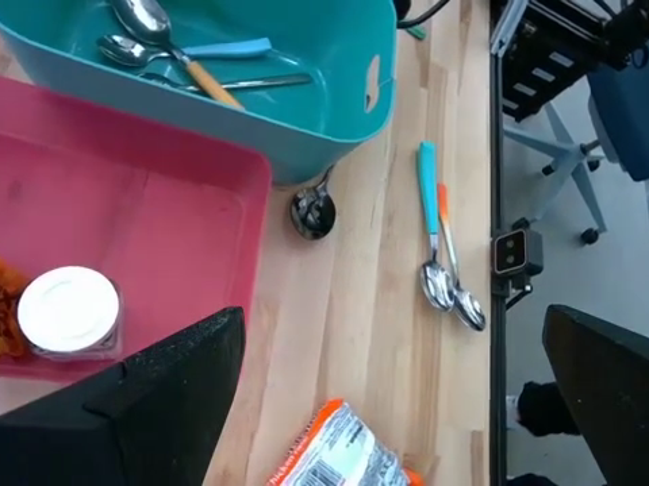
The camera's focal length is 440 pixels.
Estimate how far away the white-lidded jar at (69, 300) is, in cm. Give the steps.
Physical size ~ 4.7 cm
Endpoints: (69, 266), (69, 359)
Apparent size = 359 - 266 = 93 px
Distance = focal length * physical size / apparent size = 440 * 4.7 / 93 = 22.2 cm
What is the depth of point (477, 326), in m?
0.44
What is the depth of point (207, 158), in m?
0.35
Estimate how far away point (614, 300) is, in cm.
180.5
